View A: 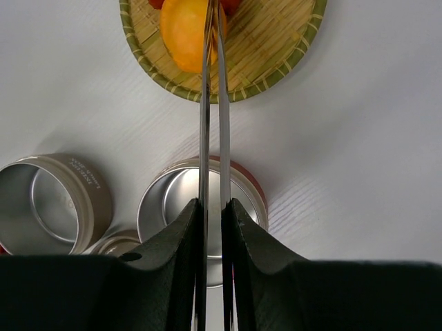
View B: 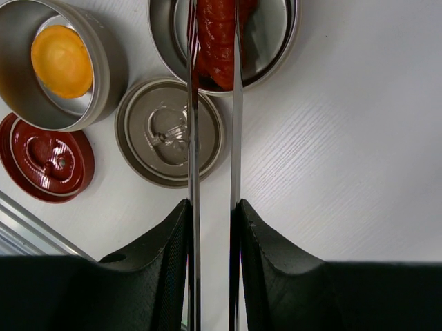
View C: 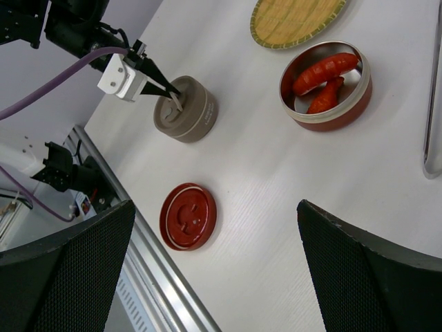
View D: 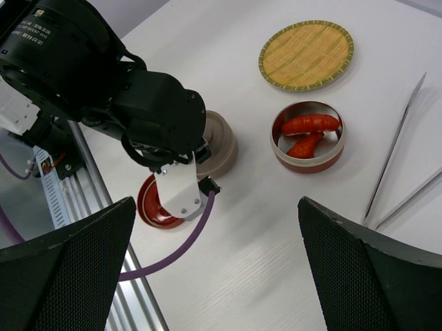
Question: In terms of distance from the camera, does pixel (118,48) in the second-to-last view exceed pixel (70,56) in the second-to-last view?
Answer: No

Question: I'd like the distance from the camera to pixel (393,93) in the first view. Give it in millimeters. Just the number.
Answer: 226

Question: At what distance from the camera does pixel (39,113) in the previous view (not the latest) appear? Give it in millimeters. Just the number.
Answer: 810

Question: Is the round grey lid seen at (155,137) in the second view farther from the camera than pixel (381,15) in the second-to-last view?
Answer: No

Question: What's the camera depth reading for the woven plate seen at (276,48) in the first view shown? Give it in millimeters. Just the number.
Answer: 226

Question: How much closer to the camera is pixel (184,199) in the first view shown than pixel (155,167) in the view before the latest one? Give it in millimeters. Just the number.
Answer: 301

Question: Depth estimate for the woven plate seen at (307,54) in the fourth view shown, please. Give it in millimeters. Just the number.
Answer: 536

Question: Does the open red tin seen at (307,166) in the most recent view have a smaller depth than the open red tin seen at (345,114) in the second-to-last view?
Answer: No

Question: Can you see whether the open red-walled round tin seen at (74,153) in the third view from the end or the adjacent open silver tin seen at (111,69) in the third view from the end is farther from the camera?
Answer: open red-walled round tin

